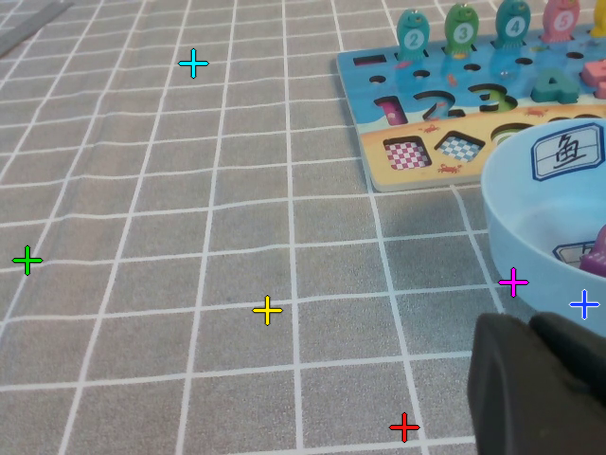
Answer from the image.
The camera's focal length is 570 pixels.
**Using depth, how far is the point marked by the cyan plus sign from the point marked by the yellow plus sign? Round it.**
33cm

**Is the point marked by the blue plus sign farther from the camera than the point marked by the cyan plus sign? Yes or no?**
No

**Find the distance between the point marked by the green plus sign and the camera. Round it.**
36cm

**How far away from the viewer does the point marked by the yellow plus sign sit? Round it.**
31cm

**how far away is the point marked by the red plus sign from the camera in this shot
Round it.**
25cm

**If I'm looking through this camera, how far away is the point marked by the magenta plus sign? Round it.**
28cm

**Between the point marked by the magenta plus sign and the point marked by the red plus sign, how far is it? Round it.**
9cm

